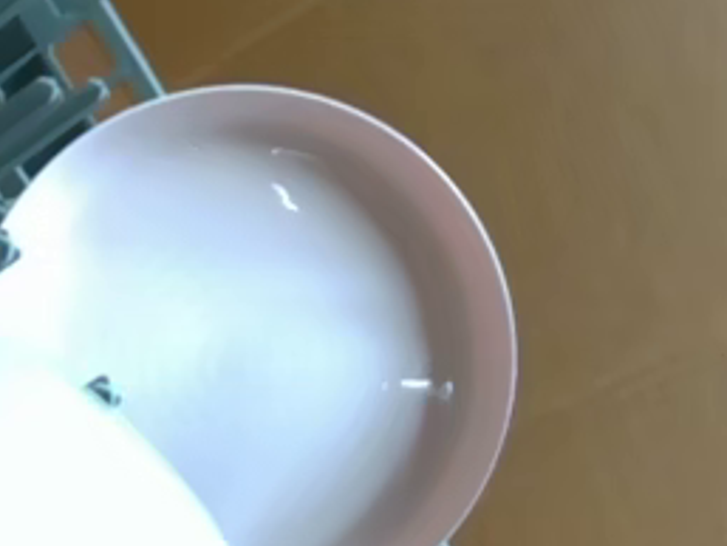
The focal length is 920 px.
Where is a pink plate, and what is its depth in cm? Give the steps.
Location: (261, 275)
Opposite edges: (101, 127), (465, 511)
Size in pixels = √((465 − 101)² + (511 − 127)²) = 529 px
Actual size ≈ 18.1 cm
Distance = focal length × actual size / size in pixels = 920 × 18.1 / 529 = 31.5 cm
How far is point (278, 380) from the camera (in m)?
0.336
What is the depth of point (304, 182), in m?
0.321
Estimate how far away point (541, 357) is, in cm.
76.5
